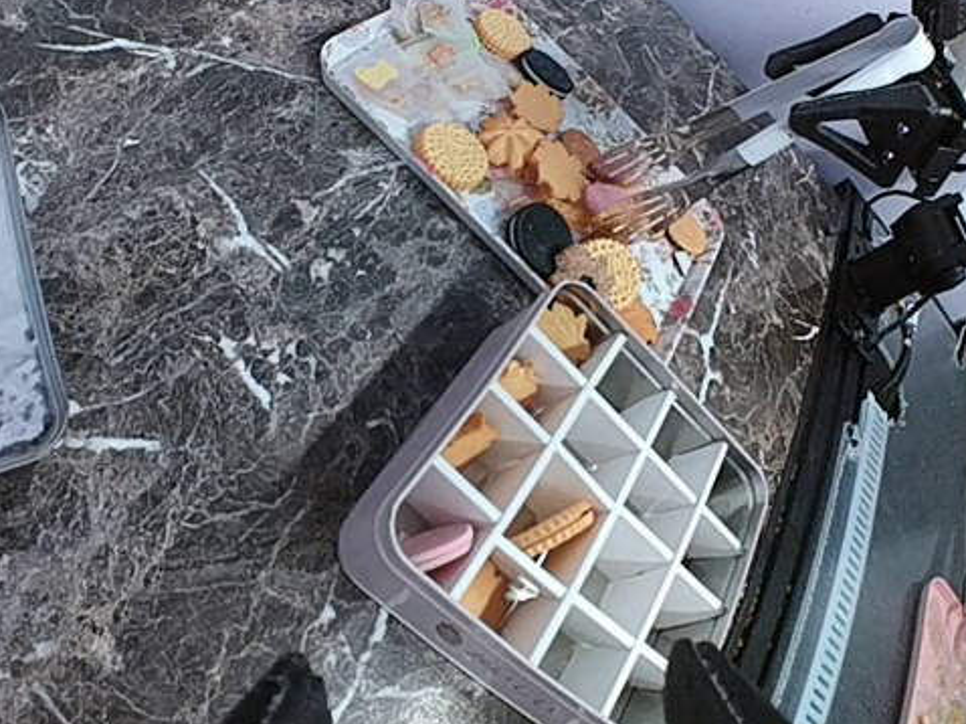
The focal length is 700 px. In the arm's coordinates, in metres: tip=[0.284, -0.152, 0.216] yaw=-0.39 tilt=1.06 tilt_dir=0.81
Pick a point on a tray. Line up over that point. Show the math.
Tray: at (615, 437)
Going straight down, the gripper lands at: (228, 670)
Offset right in the image ≈ 0.171 m
Offset up in the image ≈ 0.119 m
Image right, in the arm's axes = (cos(yaw), sin(yaw)) = (cos(-0.39), sin(-0.39)) = (0.925, -0.380)
Image up, in the arm's axes = (-sin(yaw), cos(yaw)) = (0.380, 0.925)
Move = offset right · image right + offset up · image up = 0.171 · (0.925, -0.380) + 0.119 · (0.380, 0.925) = (0.203, 0.045) m
Target = tip + move = (0.284, -0.152) + (0.203, 0.045) = (0.487, -0.107) m
Distance to move = √(0.203² + 0.045²) = 0.208 m
Lined up before the move (within 0.02 m)? 0.208 ≥ 0.02, so no
